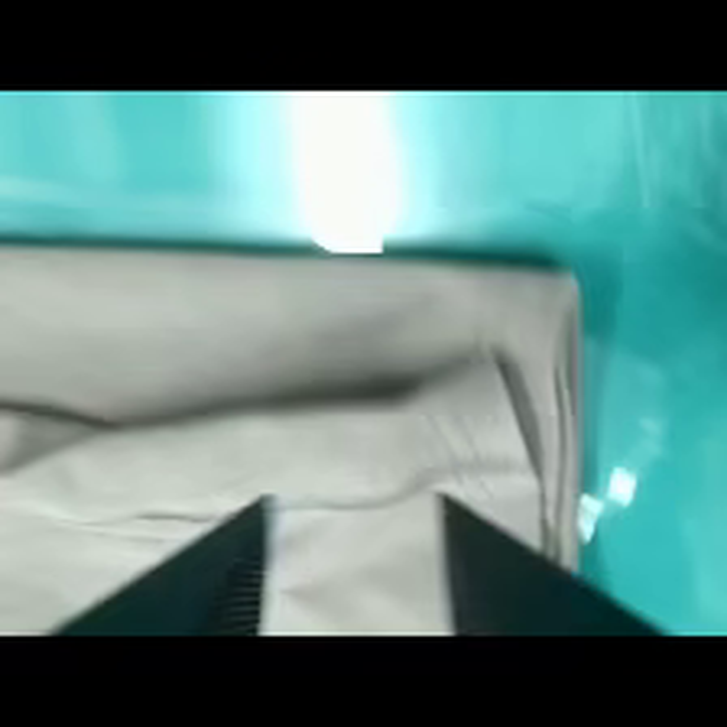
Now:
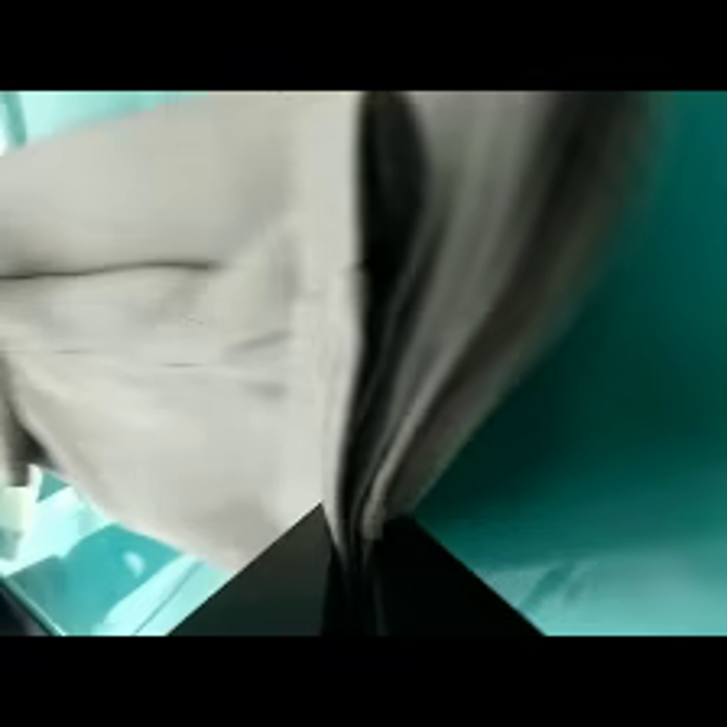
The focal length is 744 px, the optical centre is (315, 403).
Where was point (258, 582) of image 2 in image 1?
on the gripper
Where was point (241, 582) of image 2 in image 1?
on the gripper
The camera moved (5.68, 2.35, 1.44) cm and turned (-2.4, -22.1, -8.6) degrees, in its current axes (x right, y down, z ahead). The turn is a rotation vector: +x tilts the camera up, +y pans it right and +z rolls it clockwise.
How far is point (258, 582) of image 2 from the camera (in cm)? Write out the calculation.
Same point in image 1: it moves with the camera, so can't triangulate
Estimated depth: about 12.0 cm
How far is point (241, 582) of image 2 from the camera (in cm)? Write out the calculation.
Same point in image 1: it moves with the camera, so can't triangulate
Estimated depth: about 12.2 cm
